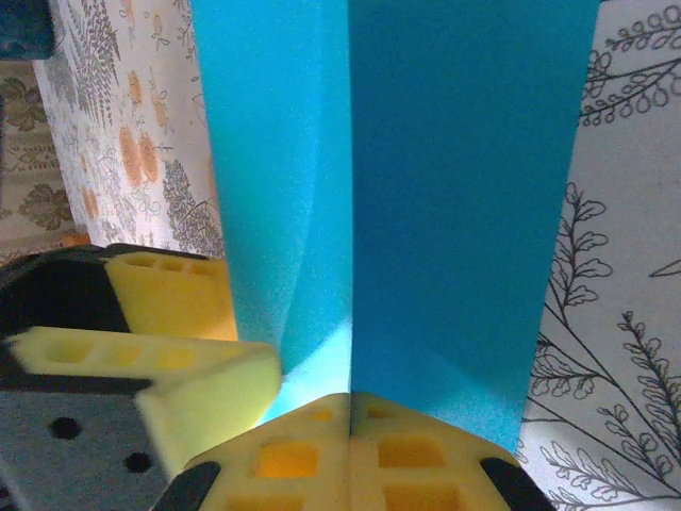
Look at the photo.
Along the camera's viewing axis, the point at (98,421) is 3.5 inches out.
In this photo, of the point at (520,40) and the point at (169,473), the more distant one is the point at (169,473).
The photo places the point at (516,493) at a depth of 2.1 inches.
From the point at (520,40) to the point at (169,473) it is 4.4 inches.
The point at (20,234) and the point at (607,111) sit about 28.4 inches from each other.
